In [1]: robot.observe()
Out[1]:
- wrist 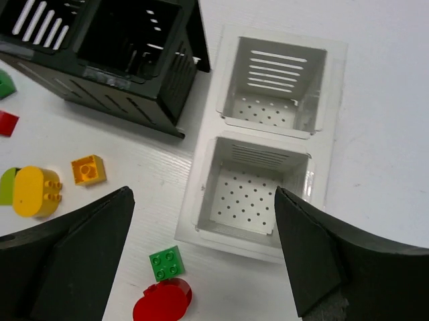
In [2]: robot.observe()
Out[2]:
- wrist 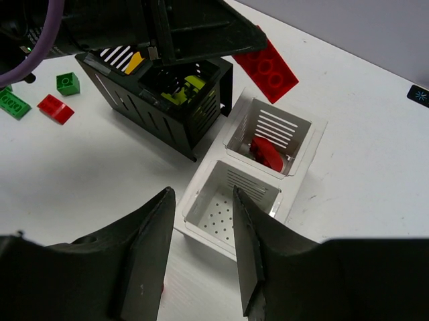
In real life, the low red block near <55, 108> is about 5.5 centimetres long.
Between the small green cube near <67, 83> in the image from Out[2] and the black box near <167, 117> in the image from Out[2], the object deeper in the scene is the small green cube.
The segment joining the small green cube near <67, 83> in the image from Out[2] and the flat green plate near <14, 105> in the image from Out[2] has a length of 10.6 centimetres.
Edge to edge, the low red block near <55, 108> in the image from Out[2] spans 3.5 centimetres.
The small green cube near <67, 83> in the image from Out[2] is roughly 4.0 centimetres across.
